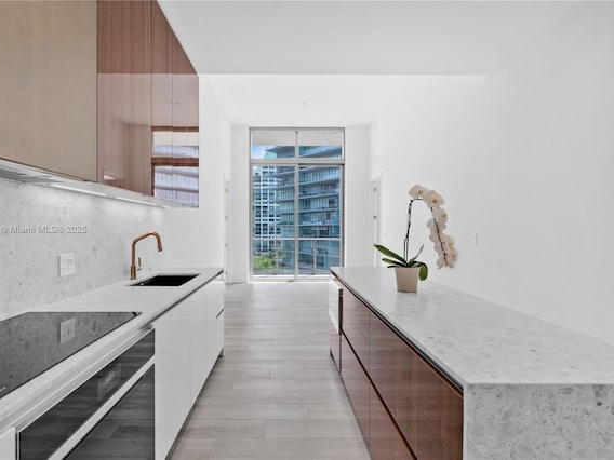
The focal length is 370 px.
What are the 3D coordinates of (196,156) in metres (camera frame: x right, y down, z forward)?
(-0.96, -0.64, 3.19)

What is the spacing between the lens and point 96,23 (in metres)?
1.55

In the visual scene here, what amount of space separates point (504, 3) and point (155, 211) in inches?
116

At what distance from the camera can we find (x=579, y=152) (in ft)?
8.16

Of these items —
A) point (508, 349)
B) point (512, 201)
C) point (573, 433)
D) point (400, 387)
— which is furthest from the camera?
point (512, 201)

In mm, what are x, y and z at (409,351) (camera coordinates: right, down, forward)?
(364, 435, 1352)

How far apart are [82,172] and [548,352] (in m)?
1.77

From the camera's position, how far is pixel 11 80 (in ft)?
3.46

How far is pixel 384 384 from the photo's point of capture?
167 cm

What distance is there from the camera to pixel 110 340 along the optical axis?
1208mm

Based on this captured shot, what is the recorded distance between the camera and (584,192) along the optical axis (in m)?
2.45

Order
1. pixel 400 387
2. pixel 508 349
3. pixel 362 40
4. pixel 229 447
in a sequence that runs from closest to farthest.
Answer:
pixel 508 349, pixel 400 387, pixel 229 447, pixel 362 40

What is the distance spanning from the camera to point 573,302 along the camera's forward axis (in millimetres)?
2537

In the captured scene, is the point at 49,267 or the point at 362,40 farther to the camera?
the point at 362,40

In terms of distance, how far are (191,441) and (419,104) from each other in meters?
4.79

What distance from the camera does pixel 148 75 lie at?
84.6 inches

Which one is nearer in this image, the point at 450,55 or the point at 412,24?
the point at 412,24

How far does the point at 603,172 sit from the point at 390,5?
1620 mm

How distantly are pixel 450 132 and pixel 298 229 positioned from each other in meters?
4.53

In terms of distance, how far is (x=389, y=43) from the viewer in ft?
8.91

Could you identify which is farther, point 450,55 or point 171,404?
point 450,55

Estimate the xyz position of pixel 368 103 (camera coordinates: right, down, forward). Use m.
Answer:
(1.04, -2.19, 6.48)

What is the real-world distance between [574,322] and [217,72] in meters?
3.33
